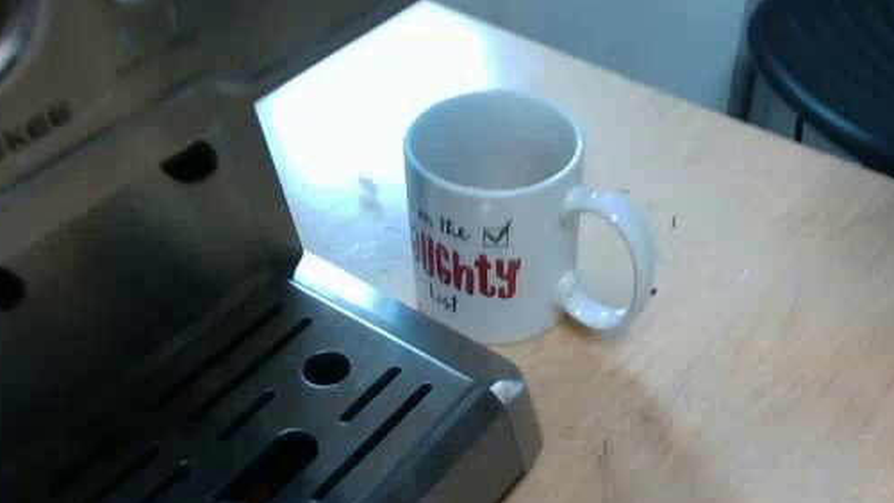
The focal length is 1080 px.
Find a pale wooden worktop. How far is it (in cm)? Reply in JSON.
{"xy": [778, 459], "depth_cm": 47.7}
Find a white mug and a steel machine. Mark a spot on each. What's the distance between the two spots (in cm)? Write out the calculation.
White mug: pixel (493, 216), depth ≈ 45.9 cm
Steel machine: pixel (134, 280), depth ≈ 40.1 cm
Difference in the image plane ≈ 13.2 cm
Depth difference = 45.9 - 40.1 = 5.8 cm
Straight-line distance = sqrt(difference in the image plane^2 + depth difference^2) = sqrt(13.2^2 + 5.8^2) = 14.4 cm
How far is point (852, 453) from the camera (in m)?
0.481
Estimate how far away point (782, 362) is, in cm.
51.9
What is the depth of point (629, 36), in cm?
149.3
